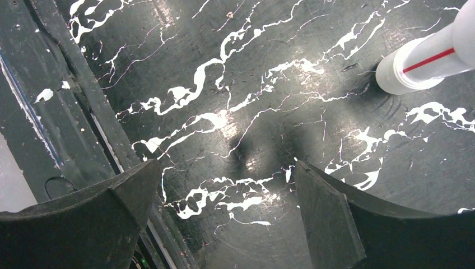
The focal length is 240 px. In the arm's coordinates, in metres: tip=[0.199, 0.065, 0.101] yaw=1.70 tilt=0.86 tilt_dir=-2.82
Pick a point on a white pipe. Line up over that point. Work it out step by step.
White pipe: at (434, 57)
Spot straight below the gripper: (249, 151)
Offset right in the picture ≈ 0.112 m
Offset up in the picture ≈ 0.059 m
Picture right, in the arm's axes = (cos(yaw), sin(yaw)) = (cos(1.70), sin(1.70)) = (-0.129, 0.992)
Picture up, in the arm's axes = (-sin(yaw), cos(yaw)) = (-0.992, -0.129)
Move = offset right · picture right + offset up · picture up = 0.112 · (-0.129, 0.992) + 0.059 · (-0.992, -0.129) = (-0.073, 0.103) m
New position = tip + move = (0.199, 0.065) + (-0.073, 0.103) = (0.126, 0.168) m
Distance to move = √((-0.073)² + 0.103²) = 0.126 m
Lined up already (within 0.02 m)? 0.126 ≥ 0.02, so no
